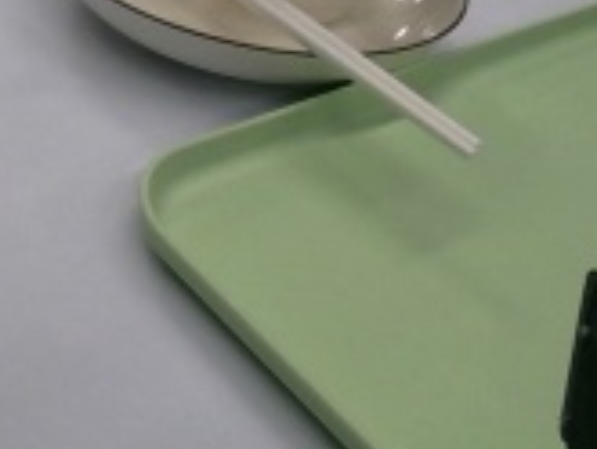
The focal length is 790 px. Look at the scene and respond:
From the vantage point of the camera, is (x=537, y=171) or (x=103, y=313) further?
(x=537, y=171)

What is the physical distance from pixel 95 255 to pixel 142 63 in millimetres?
114

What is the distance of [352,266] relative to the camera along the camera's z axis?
0.252 m

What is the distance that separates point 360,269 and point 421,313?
23 mm

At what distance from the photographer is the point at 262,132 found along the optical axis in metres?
0.283

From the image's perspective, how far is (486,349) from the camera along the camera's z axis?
238 mm

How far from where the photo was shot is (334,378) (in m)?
0.214

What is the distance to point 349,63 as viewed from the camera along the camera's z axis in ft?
0.927

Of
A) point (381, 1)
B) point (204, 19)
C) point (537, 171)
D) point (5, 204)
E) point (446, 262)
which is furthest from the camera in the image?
point (381, 1)

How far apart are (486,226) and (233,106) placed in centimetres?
10.4

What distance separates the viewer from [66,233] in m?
0.238

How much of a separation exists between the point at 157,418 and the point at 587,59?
0.302 m

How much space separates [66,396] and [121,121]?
0.125 meters

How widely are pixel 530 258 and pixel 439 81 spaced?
10.4cm

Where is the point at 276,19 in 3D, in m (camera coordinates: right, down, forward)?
(-0.009, -0.074, 0.297)

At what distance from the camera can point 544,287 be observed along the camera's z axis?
267 millimetres

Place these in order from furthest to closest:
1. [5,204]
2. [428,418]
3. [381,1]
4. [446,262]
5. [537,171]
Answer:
[381,1] > [537,171] > [446,262] > [5,204] > [428,418]

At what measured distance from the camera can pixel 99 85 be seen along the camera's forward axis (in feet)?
0.991

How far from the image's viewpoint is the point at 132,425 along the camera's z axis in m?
0.191

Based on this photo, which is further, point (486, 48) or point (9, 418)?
point (486, 48)

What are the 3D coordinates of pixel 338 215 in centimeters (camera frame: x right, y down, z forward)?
(1.2, -0.3, 27.0)

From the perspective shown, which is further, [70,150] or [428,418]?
[70,150]

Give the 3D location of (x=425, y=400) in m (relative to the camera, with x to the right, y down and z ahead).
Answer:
(0.034, 0.048, 0.217)
